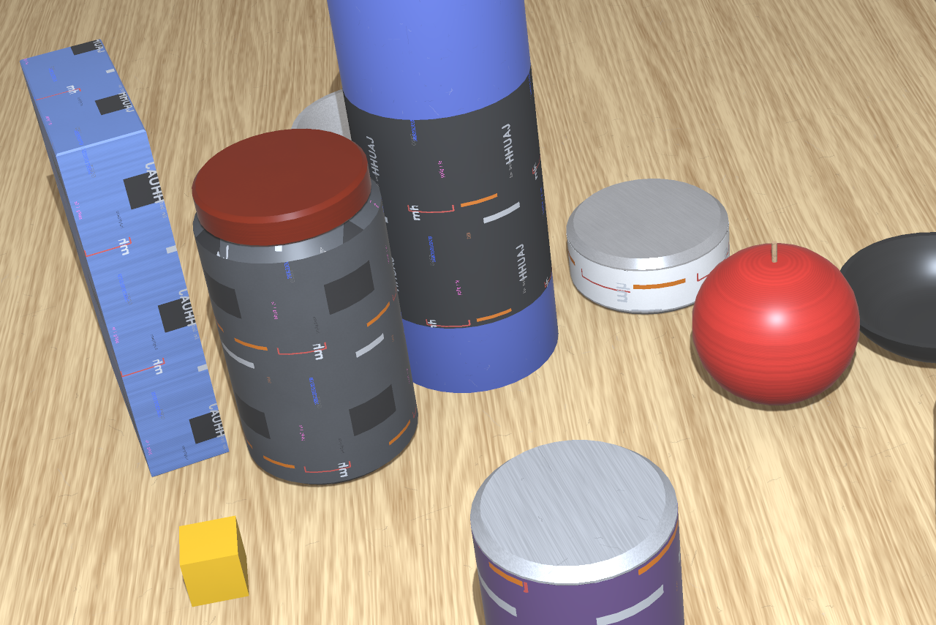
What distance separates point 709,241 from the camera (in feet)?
2.780

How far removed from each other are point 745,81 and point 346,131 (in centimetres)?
27.2

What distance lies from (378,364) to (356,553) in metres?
0.085

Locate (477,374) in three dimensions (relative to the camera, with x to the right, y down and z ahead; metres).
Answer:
(0.005, 0.030, 0.817)

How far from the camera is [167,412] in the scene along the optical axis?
78.1cm

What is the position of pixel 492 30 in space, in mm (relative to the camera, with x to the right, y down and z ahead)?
(11, -123, 721)

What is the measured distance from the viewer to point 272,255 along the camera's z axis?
0.700 meters

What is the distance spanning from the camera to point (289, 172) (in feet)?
2.362

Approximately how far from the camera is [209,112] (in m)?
1.097

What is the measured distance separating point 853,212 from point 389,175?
29.3 cm

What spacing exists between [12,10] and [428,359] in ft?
2.016

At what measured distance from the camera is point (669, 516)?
57.9 centimetres

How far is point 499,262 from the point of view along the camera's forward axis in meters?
0.784

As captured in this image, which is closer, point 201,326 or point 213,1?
point 201,326

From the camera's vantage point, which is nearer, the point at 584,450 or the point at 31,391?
the point at 584,450

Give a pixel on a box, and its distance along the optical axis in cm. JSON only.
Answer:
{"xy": [126, 252], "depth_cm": 73.0}

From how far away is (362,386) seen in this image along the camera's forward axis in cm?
74.7

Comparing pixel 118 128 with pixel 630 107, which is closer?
pixel 118 128

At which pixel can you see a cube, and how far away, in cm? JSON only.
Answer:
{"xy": [213, 560], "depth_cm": 71.1}
